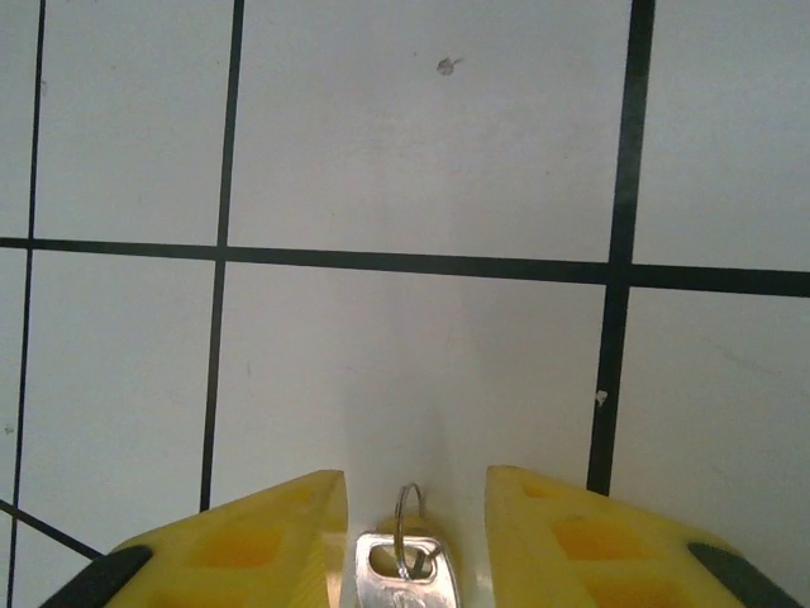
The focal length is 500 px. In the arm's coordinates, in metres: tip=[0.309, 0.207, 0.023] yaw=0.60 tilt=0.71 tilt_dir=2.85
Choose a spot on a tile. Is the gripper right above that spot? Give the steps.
Tile: at (370, 151)
Spot straight below the gripper: (443, 477)
Offset right in the image ≈ -0.015 m
Offset up in the image ≈ 0.072 m
Image right, in the arm's axes = (cos(yaw), sin(yaw)) = (cos(0.60), sin(0.60)) = (0.825, 0.565)
Image up, in the arm's axes = (-sin(yaw), cos(yaw)) = (-0.565, 0.825)
Move = offset right × image right + offset up × image up = -0.015 × (0.825, 0.565) + 0.072 × (-0.565, 0.825) = (-0.053, 0.051) m
Goal = tip + move = (0.309, 0.207) + (-0.053, 0.051) = (0.256, 0.258) m
Length of the move = √((-0.053)² + 0.051²) = 0.074 m
Lined up (within 0.02 m)? 0.074 ≥ 0.02, so no
